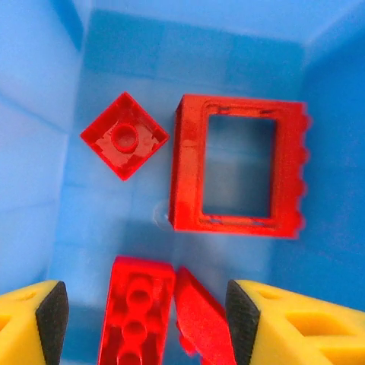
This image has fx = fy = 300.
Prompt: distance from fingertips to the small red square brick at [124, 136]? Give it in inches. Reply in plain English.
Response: I estimate 3.4 in.

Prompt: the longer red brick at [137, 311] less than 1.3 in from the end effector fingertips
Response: no

